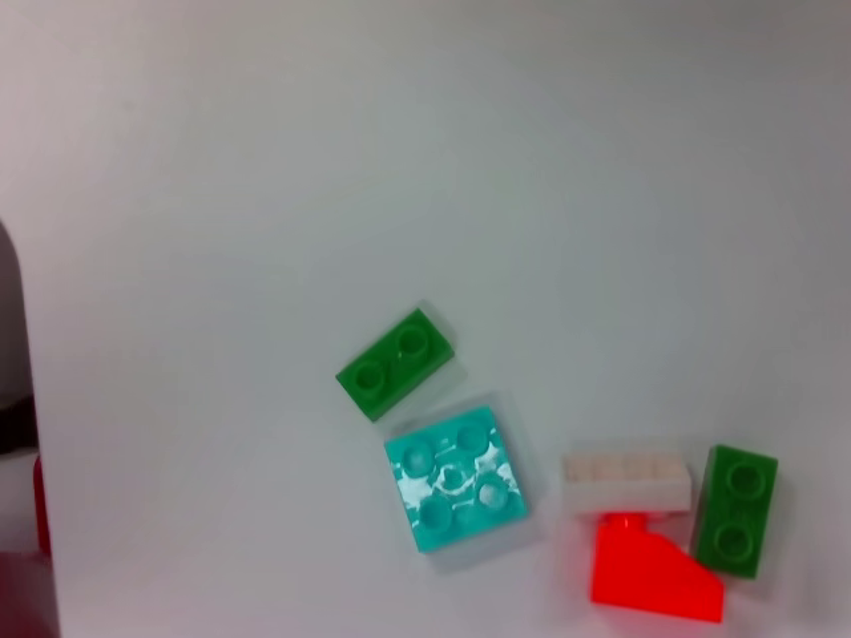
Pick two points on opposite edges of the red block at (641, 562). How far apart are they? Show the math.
True span: about 3.0 cm
Endpoints: (593, 554), (715, 575)
Span in the image = sqrt((715 - 593)^2 + (575 - 554)^2) = 124 px
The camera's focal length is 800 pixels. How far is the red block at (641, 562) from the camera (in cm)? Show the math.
Distance = focal length * true span / span in the image = 800 * 3.0 / 124 = 19.4 cm
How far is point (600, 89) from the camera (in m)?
0.250
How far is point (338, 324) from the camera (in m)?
0.241
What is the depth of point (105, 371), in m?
0.247
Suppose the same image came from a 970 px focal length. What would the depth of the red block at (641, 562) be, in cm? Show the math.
Distance = focal length * true span / span in the image = 970 * 3.0 / 124 = 23.5 cm
